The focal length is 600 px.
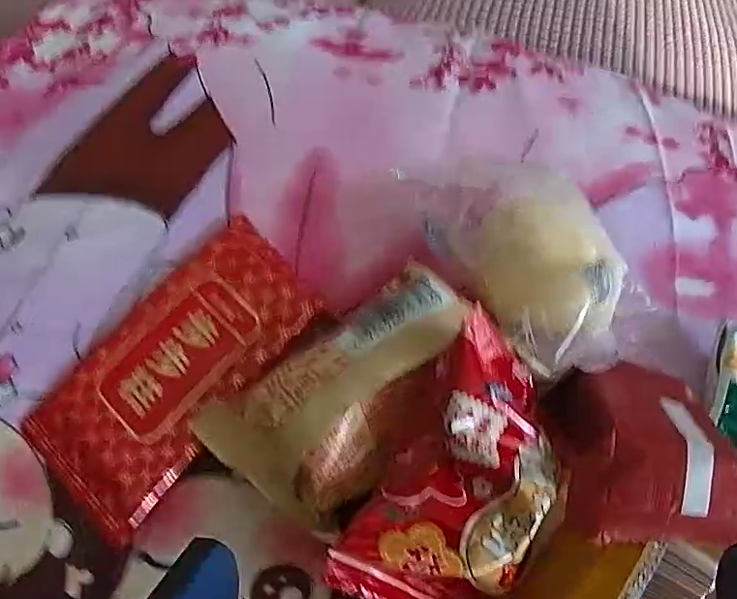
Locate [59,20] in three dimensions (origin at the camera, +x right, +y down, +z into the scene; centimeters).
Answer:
(-21.3, -19.0, 33.0)

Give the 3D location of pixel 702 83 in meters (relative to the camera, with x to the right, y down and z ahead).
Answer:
(0.210, -0.150, 0.329)

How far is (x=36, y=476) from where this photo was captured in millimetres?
186

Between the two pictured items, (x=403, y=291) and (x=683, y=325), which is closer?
(x=403, y=291)

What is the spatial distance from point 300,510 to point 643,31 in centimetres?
36.9

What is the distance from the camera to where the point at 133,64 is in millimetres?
295

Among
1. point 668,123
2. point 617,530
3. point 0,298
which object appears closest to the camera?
point 617,530

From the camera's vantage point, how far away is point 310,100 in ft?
0.919

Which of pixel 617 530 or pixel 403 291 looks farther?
pixel 403 291

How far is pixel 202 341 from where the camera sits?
20.2cm

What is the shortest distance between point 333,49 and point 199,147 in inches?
4.04

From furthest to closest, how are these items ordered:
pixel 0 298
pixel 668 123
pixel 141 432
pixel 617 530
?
pixel 668 123, pixel 0 298, pixel 141 432, pixel 617 530

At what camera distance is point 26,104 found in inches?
10.97

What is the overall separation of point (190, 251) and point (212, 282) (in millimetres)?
21

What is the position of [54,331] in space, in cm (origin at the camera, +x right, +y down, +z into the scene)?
(-12.1, 0.8, 20.5)

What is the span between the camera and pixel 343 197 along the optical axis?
246 mm

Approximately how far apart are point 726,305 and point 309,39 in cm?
25.7

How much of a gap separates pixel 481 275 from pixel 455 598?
0.104 meters

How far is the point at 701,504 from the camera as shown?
0.134m

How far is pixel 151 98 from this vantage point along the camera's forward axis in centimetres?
27.6

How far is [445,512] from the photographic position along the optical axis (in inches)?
5.57

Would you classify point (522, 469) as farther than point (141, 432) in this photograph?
No

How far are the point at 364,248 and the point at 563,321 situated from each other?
88 millimetres
